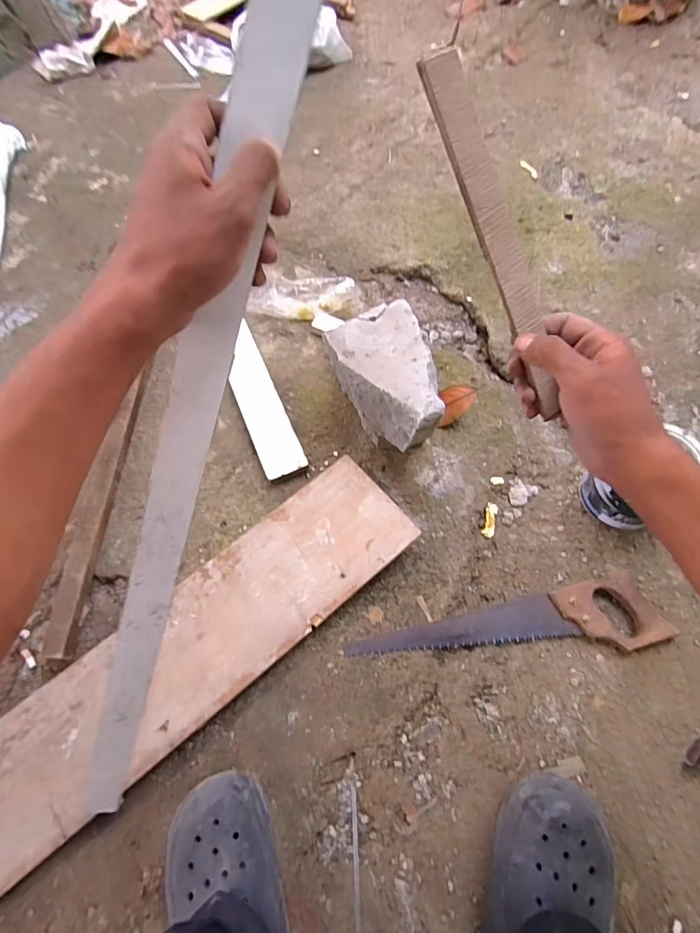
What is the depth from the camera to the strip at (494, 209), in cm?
29.6
